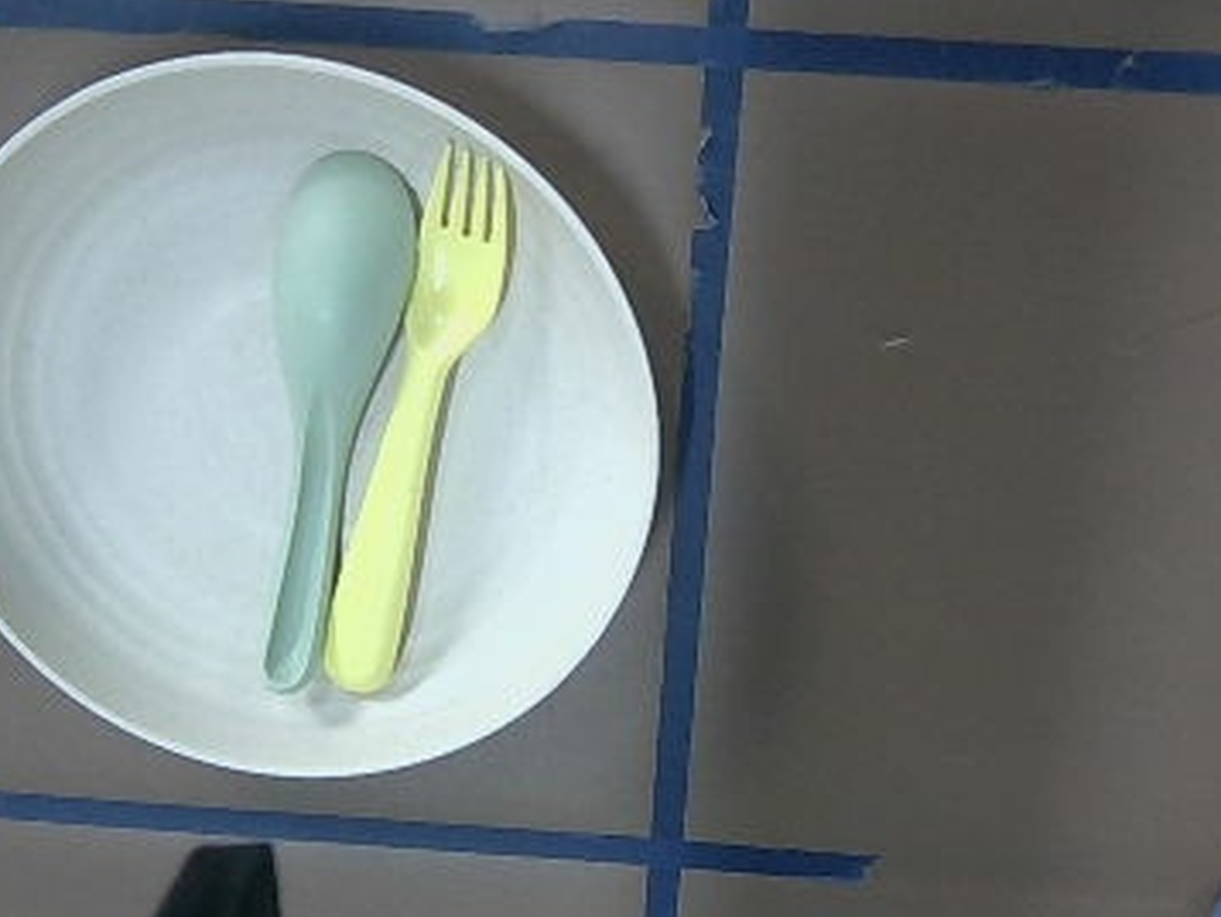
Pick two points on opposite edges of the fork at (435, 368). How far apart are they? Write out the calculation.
True size ≈ 15.3 cm
Edges: (360, 693), (485, 157)
Size in pixels = √((485 - 360)² + (693 - 157)²) = 550 px
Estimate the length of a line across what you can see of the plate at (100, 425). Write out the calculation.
True size ≈ 19.7 cm
Edges: (282, 56), (282, 775)
Size in pixels = 775 - 56 = 719 px
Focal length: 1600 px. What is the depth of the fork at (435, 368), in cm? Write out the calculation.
Depth = focal length × true size / size in pixels = 1600 × 15.3 / 550 = 44.5 cm
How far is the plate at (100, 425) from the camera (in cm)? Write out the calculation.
Depth = focal length × true size / size in pixels = 1600 × 19.7 / 719 = 43.8 cm
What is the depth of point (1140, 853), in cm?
47.4
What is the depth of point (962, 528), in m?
0.441
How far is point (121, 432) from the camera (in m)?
0.443
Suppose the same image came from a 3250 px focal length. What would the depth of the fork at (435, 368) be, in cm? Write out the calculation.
Depth = focal length × true size / size in pixels = 3250 × 15.3 / 550 = 90.4 cm
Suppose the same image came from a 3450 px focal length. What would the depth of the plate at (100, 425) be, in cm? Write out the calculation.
Depth = focal length × true size / size in pixels = 3450 × 19.7 / 719 = 94.5 cm
